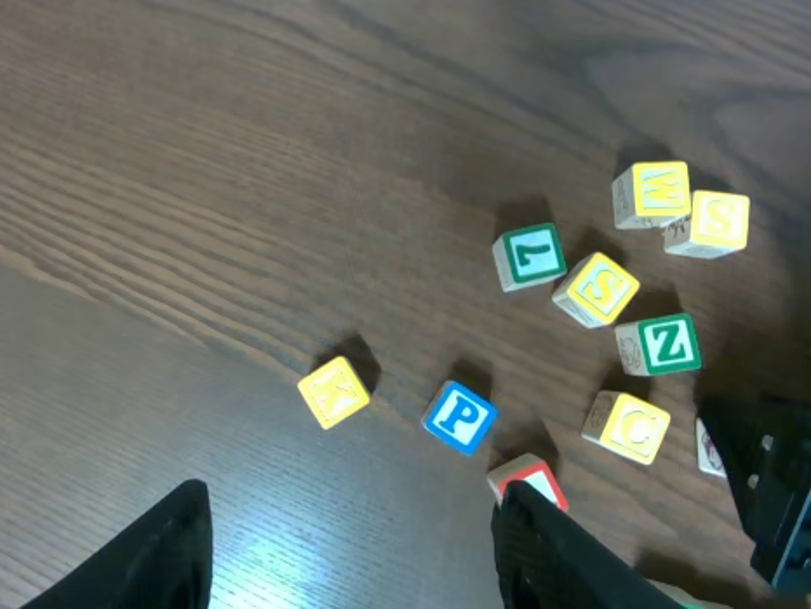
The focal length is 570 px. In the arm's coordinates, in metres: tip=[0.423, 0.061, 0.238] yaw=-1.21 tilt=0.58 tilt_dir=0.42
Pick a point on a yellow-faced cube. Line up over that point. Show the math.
Yellow-faced cube: at (335, 392)
Spot straight below the gripper: (361, 422)
Error right in the image ≈ -0.015 m
Error up in the image ≈ 0.017 m
Image right, in the arm's axes = (cos(yaw), sin(yaw)) = (cos(-1.21), sin(-1.21)) = (0.353, -0.936)
Image up, in the arm's axes = (-sin(yaw), cos(yaw)) = (0.936, 0.353)
Move = error right × image right + error up × image up = -0.015 × (0.353, -0.936) + 0.017 × (0.936, 0.353) = (0.011, 0.020) m
Goal = tip + move = (0.423, 0.061) + (0.011, 0.020) = (0.434, 0.081) m
Length of the move = √(0.011² + 0.020²) = 0.023 m
Lined up before the move (within 0.02 m)? 0.023 ≥ 0.02, so no
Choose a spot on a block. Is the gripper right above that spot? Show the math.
Block: at (594, 294)
Spot straight below the gripper: (361, 422)
Error right in the image ≈ 0.127 m
Error up in the image ≈ 0.072 m
Image right, in the arm's axes = (cos(yaw), sin(yaw)) = (cos(-1.21), sin(-1.21)) = (0.353, -0.936)
Image up, in the arm's axes = (-sin(yaw), cos(yaw)) = (0.936, 0.353)
Move = error right × image right + error up × image up = 0.127 × (0.353, -0.936) + 0.072 × (0.936, 0.353) = (0.112, -0.093) m
Goal = tip + move = (0.423, 0.061) + (0.112, -0.093) = (0.535, -0.032) m
Length of the move = √(0.112² + (-0.093)²) = 0.146 m
Lined up (within 0.02 m)? 0.146 ≥ 0.02, so no
